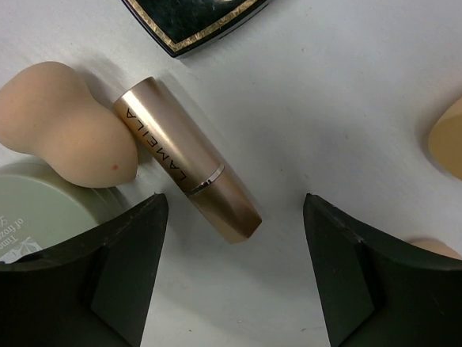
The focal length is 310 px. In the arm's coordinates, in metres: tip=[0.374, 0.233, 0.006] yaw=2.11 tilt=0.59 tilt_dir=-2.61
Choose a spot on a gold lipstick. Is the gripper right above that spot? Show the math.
Gold lipstick: at (187, 171)
Going straight down, the gripper lands at: (233, 199)
Offset right in the picture ≈ -0.018 m
Offset up in the picture ≈ 0.020 m
Picture right, in the arm's axes = (cos(yaw), sin(yaw)) = (cos(2.11), sin(2.11)) = (-0.513, 0.858)
Picture up, in the arm's axes = (-sin(yaw), cos(yaw)) = (-0.858, -0.513)
Move = offset right × picture right + offset up × picture up = -0.018 × (-0.513, 0.858) + 0.020 × (-0.858, -0.513) = (-0.008, -0.026) m
New position = tip + move = (0.374, 0.233) + (-0.008, -0.026) = (0.366, 0.207) m
Length of the move = √((-0.008)² + (-0.026)²) = 0.027 m
Lined up (within 0.02 m)? 0.027 ≥ 0.02, so no
